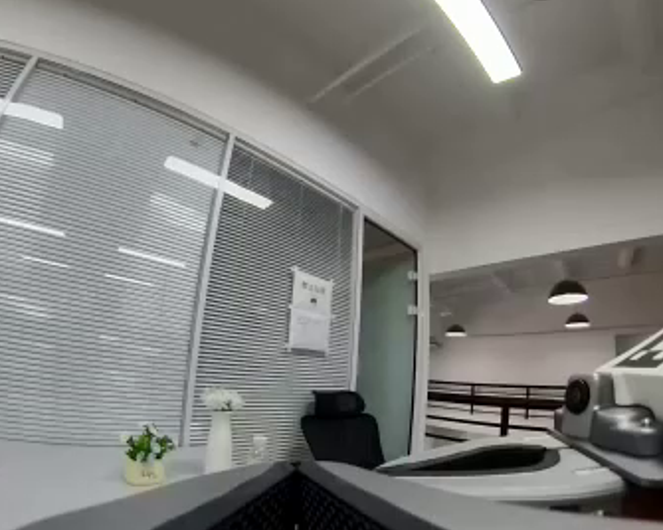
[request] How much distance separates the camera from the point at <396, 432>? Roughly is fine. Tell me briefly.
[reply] The scene depth at the point at <396, 432> is 8 feet.
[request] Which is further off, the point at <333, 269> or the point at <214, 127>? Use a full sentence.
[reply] Between the point at <333, 269> and the point at <214, 127>, the more distant from the lens is the point at <333, 269>.
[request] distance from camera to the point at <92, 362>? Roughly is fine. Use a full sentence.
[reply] The camera sees the point at <92, 362> at a depth of 3 feet.
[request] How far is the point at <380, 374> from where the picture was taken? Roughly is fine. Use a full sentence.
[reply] The point at <380, 374> lies at roughly 8 feet from the camera.
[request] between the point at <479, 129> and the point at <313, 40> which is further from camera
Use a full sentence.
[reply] In this photo, of the point at <479, 129> and the point at <313, 40>, the more distant one is the point at <479, 129>.
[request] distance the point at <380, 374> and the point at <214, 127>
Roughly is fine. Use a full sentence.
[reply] Between the point at <380, 374> and the point at <214, 127>, the distance is 7 feet.
